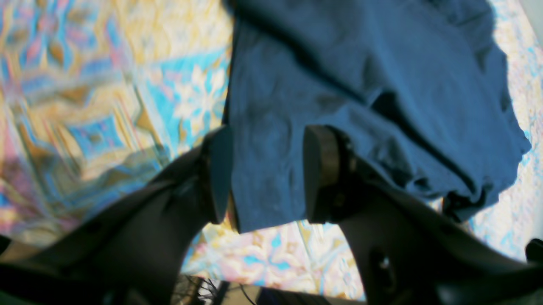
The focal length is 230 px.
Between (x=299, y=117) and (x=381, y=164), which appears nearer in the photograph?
(x=299, y=117)

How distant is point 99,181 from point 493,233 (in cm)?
72.6

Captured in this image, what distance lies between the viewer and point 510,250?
558mm

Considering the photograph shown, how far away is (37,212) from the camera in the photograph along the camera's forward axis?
15.8 centimetres

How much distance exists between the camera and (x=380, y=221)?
2.88 inches

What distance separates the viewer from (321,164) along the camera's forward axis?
0.09m

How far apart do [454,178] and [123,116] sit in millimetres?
453

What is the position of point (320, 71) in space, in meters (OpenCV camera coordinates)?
(0.051, -0.094, 0.261)

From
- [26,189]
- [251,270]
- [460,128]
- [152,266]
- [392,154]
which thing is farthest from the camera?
[460,128]

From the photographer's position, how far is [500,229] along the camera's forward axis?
20.77 inches

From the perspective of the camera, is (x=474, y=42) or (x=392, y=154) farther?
(x=474, y=42)

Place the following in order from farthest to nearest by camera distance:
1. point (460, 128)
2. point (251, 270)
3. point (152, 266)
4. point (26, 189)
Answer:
point (460, 128)
point (251, 270)
point (26, 189)
point (152, 266)

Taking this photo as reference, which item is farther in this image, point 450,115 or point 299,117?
point 450,115

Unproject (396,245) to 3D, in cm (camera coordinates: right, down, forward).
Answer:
(3.5, 2.6, 6.6)

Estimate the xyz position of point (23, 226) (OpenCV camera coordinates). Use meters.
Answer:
(-0.174, 0.049, 0.155)

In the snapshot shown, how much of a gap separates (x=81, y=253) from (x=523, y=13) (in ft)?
2.91

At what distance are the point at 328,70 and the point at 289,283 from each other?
242 millimetres

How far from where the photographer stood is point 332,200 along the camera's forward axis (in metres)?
0.09

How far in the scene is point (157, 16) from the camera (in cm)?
19.2

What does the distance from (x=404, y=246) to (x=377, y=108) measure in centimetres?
26.9

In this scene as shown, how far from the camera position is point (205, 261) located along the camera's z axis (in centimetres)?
21.1

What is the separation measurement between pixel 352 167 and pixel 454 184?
387 mm

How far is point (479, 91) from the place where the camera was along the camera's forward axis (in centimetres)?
40.2
